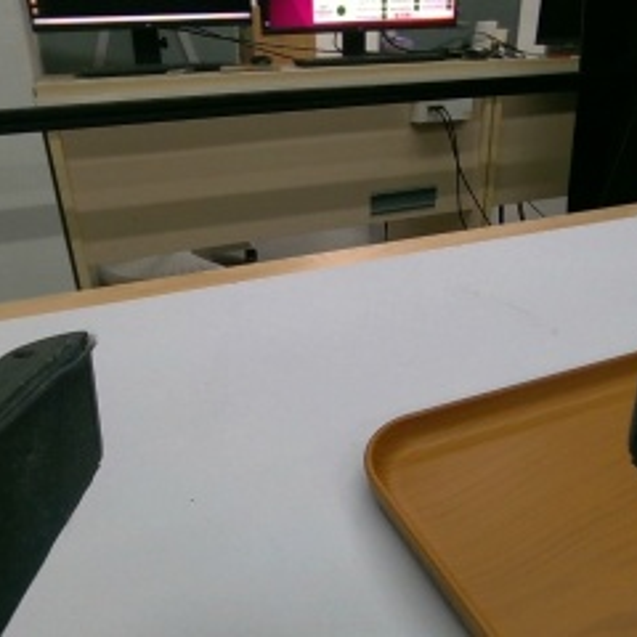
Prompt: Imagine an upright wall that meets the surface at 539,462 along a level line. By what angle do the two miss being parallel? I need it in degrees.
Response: 90°

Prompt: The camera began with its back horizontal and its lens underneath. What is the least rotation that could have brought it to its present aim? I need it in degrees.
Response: 65°

